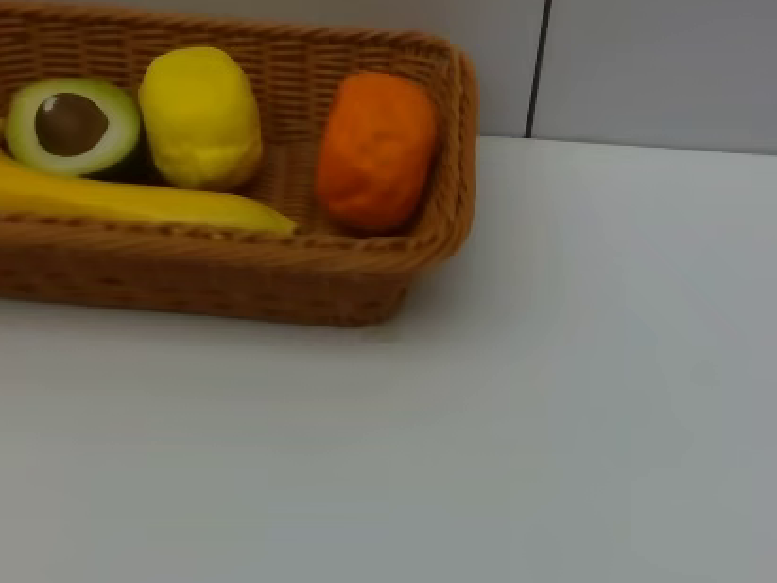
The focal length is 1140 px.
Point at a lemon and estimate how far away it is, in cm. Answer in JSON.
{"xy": [197, 97], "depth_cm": 55.1}
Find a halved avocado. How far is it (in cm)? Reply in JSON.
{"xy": [72, 125], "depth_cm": 55.8}
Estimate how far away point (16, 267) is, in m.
0.526
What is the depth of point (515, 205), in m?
0.637
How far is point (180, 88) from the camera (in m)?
0.555
